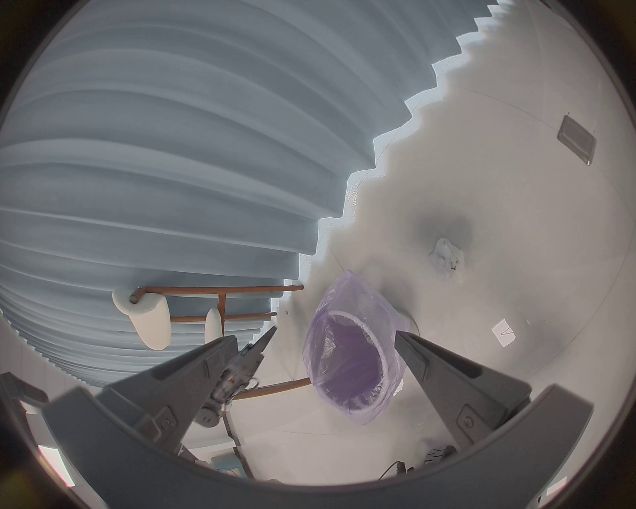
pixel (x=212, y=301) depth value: 83 cm
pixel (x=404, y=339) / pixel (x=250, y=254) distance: 72 cm
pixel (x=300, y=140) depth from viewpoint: 46 cm
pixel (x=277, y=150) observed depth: 46 cm
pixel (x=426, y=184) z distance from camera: 46 cm
